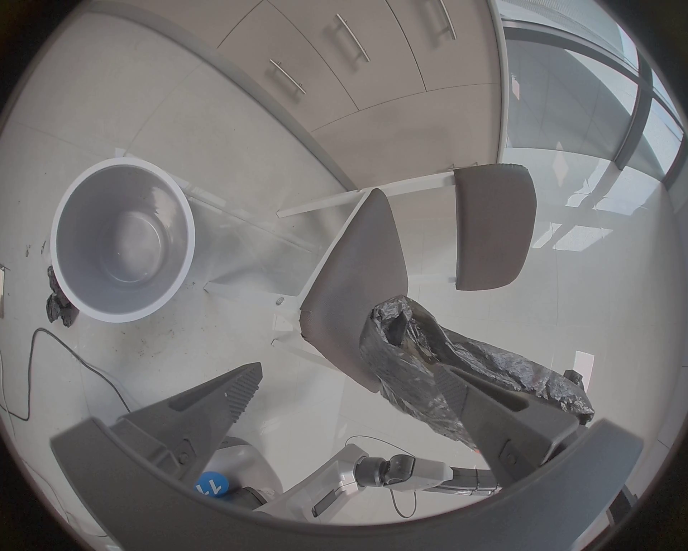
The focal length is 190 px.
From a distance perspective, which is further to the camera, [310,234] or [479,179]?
[310,234]

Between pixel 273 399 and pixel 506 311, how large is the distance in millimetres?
1220

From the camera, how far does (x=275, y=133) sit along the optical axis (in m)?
0.600

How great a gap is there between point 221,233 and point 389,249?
0.487 m

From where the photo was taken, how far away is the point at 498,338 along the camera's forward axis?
77.9cm

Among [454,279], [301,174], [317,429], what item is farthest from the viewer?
[317,429]

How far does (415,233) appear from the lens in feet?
3.625

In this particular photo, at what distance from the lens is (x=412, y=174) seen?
75.6 centimetres

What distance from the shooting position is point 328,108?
0.494m

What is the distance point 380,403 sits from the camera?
0.962 m

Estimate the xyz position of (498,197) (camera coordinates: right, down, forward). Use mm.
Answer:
(336, -171, 308)

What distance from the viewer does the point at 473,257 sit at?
1.466 ft

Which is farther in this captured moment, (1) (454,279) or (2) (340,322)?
(1) (454,279)

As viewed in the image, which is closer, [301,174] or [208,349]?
[208,349]

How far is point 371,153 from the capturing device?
26.79 inches

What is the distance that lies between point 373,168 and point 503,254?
64.0 centimetres

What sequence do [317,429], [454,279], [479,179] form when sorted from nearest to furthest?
1. [479,179]
2. [454,279]
3. [317,429]

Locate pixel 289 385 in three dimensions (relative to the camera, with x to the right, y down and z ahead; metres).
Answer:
(-0.242, 0.489, 0.736)

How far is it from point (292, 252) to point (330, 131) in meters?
0.505

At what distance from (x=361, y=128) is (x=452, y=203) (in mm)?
617

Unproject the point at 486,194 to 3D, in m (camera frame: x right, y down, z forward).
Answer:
(0.306, -0.174, 0.316)

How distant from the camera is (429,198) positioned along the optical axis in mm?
878

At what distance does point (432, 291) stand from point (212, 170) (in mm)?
1158
